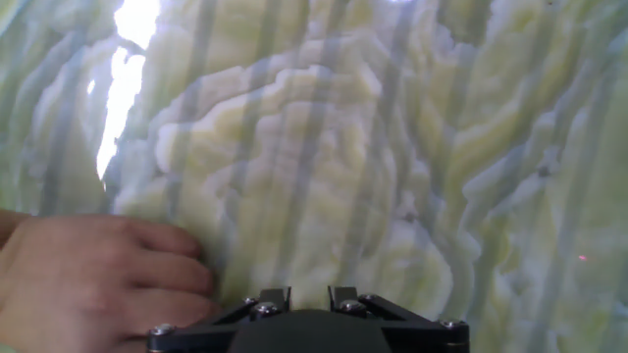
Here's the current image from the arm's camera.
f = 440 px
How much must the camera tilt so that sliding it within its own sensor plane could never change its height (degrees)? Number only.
7

